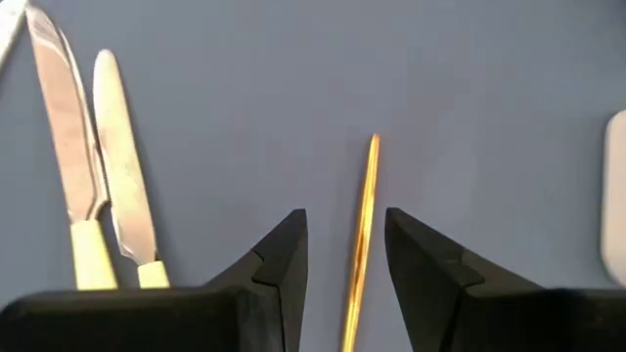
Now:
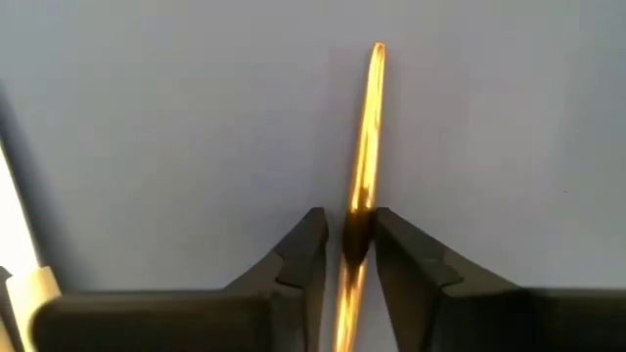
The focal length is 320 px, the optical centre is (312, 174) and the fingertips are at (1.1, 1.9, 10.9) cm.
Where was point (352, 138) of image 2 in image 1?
[357, 199]
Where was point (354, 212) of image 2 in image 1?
[356, 252]
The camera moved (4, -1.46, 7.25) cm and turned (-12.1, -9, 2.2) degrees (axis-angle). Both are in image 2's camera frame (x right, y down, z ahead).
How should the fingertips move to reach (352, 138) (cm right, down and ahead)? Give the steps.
Match in image 1: (357, 199)
Lens distortion: small
Without the rotation = (357, 199) rotated by (12.1, 9, -2.2) degrees = (410, 128)
Shift in x = 410 - 352 = 58 px
Pixels from centre = 410 - 312 = 98 px
Depth = (focal length * move right - pixels from centre * move ahead) / shift = (320 * 4 - 98 * 7.25) / 58 = (1280 - 710.5) / 58 = 569.5 / 58 = 9.8 cm
Right of the camera = (x - centre x) * depth / focal length = (352 - 312) * 9.8 / 320 = 1.2 cm
Down from the camera = (y - centre y) * depth / focal length = (138 - 174) * 9.8 / 320 = -1.1 cm
From the fingertips = (right, down, depth) - fingertips = (1.2, -1.1, 9.8) - (1.1, 1.9, 10.9) = (0.1, -3.0, -1.1) cm
Is that point where the fingertips would close? no
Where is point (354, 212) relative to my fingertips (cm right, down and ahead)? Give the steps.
Match in image 1: (356, 252)
Lens distortion: small
Without the rotation = (356, 252) rotated by (12.1, 9, -2.2) degrees = (409, 182)
Shift in x = 409 - 354 = 55 px
Pixels from centre = 409 - 312 = 97 px
Depth = (focal length * move right - pixels from centre * move ahead) / shift = (320 * 4 - 97 * 7.25) / 55 = (1280 - 703.25) / 55 = 576.75 / 55 = 10.5 cm
Right of the camera = (x - centre x) * depth / focal length = (354 - 312) * 10.5 / 320 = 1.4 cm
Down from the camera = (y - centre y) * depth / focal length = (212 - 174) * 10.5 / 320 = 1.2 cm
From the fingertips = (right, down, depth) - fingertips = (1.4, 1.2, 10.5) - (1.1, 1.9, 10.9) = (0.3, -0.7, -0.4) cm
Is that point where the fingertips would close? yes
